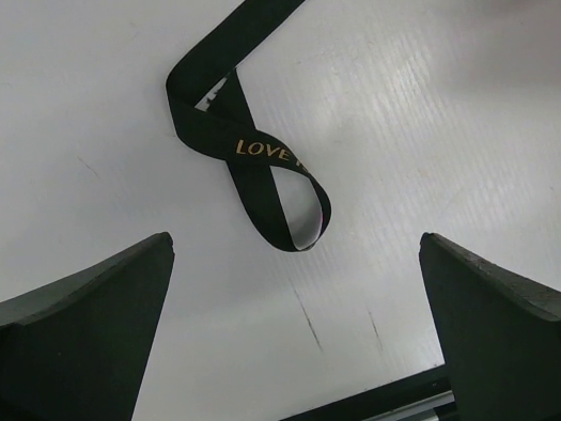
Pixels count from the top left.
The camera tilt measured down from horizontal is 75 degrees.
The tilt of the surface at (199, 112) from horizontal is 5 degrees.
